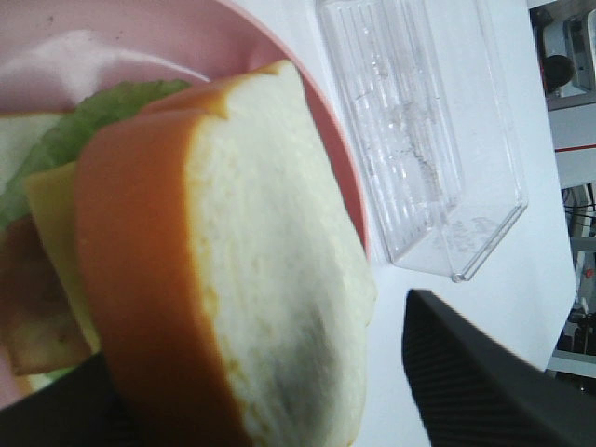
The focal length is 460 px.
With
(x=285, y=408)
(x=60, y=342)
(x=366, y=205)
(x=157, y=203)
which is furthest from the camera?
(x=366, y=205)

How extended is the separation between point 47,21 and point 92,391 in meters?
0.127

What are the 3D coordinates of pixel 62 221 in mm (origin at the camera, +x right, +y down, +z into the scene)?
(-63, 5, 126)

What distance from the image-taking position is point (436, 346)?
0.322 ft

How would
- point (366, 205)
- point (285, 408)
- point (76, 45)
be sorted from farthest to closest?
point (366, 205), point (76, 45), point (285, 408)

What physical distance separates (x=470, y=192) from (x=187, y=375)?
0.363m

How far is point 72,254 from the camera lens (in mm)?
128

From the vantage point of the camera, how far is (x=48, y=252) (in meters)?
0.125

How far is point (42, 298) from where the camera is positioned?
0.410ft

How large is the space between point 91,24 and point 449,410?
0.164 m

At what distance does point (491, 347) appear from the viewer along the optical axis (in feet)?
0.290

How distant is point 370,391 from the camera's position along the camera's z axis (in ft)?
0.945

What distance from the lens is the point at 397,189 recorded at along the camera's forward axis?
293mm

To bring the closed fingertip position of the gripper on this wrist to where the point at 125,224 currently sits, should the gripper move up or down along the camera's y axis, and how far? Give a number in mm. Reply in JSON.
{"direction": "up", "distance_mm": 29}

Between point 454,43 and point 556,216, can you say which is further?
point 556,216

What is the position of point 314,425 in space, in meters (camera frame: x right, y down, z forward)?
(0.004, 0.045, 0.095)

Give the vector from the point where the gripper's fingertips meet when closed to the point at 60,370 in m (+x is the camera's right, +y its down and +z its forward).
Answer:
(-0.067, 0.016, 0.011)

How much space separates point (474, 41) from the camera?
345mm

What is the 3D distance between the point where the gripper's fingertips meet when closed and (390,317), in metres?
0.203

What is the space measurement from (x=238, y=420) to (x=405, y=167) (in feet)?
0.724

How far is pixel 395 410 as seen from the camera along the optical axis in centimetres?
30.6

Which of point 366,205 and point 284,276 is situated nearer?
point 284,276

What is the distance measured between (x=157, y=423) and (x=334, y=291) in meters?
0.054

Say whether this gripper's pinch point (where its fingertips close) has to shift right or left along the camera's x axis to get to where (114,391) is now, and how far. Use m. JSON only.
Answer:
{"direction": "left", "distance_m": 0.029}

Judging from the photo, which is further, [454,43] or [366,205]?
[454,43]

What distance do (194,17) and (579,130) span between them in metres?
1.572

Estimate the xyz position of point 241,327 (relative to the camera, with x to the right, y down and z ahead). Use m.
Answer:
(-0.009, 0.021, 0.077)
